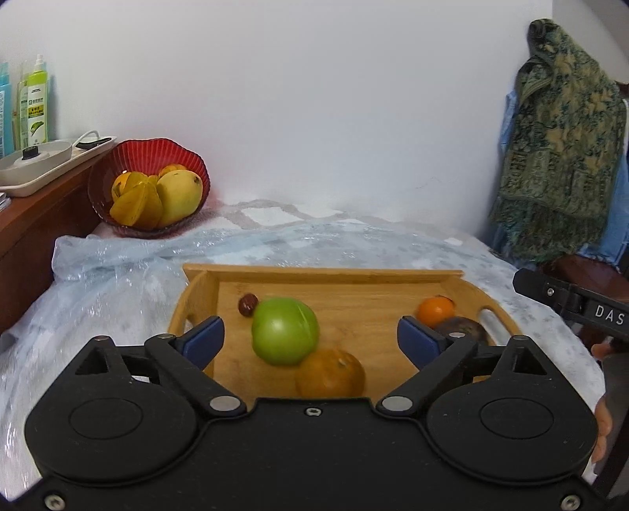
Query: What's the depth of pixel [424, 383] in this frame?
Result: Approx. 6.8 centimetres.
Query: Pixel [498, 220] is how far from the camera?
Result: Approx. 61.3 centimetres.
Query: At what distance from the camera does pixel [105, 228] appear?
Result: Approx. 41.6 centimetres.
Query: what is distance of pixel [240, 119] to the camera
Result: Approx. 53.7 centimetres.
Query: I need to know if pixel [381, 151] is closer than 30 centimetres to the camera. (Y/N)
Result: N.
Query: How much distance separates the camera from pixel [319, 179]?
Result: Approx. 63.3 centimetres.
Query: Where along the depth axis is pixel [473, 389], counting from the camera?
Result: Approx. 6.1 centimetres.
